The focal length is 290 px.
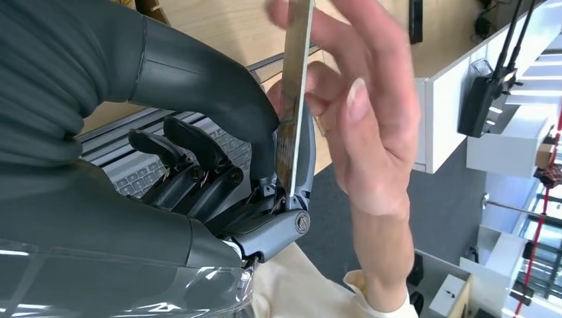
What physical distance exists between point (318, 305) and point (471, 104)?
595 mm

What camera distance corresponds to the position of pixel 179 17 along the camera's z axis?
1.487ft

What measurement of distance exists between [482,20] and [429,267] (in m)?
2.18

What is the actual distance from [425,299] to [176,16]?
115.03 inches

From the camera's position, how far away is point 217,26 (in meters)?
0.50

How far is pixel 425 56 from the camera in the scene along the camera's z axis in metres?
1.03

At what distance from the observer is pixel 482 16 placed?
4.334 ft

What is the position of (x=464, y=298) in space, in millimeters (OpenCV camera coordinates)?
(1571, 1157, 2404)

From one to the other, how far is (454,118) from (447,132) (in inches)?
1.72

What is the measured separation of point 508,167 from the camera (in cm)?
338.1

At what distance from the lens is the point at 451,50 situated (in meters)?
1.17

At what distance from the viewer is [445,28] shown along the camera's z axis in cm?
108.6

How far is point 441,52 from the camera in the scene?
3.654 ft

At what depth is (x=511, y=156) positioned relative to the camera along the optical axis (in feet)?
10.89

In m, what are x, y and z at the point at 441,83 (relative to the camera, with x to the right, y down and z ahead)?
(0.323, -0.159, 0.567)

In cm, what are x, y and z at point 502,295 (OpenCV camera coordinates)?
(194.1, 116.1, 247.3)
